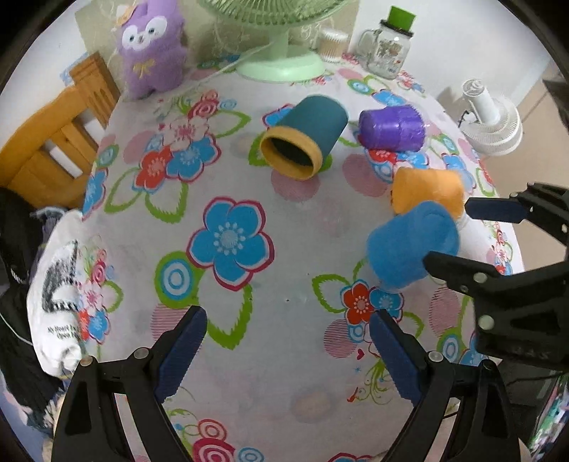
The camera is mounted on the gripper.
Quick one: depth of the spot at (x=219, y=86)? Give it in mm. Reply in plain English. The estimated depth of the spot at (x=219, y=86) from the camera is 290 mm.
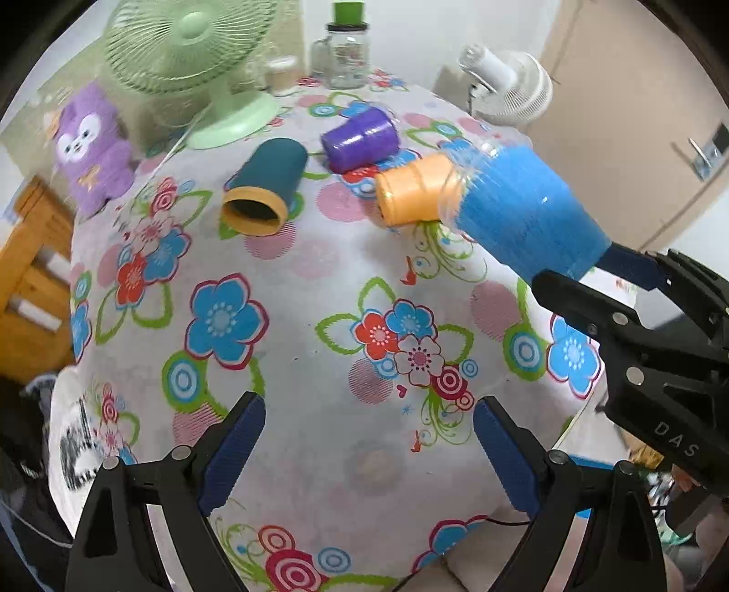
Quick one: depth of the spot at (x=528, y=318)? Give it in mm. Reply in plain English. The estimated depth of the spot at (x=528, y=318) from the camera is 246 mm.
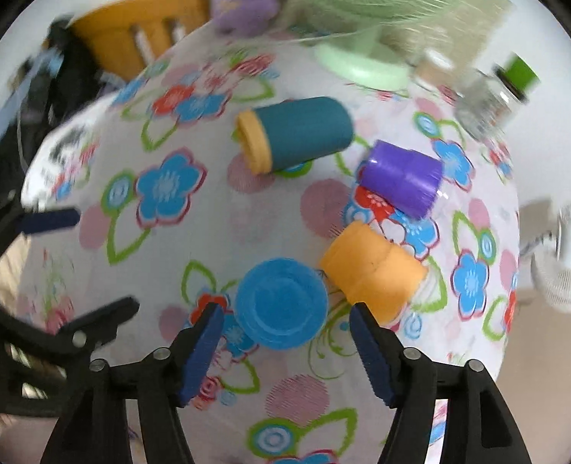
Quick one: depth of the spot at (x=449, y=237)? Give it in mm. Reply in plain English. The estimated depth of the spot at (x=449, y=237) from the camera is 232 mm.
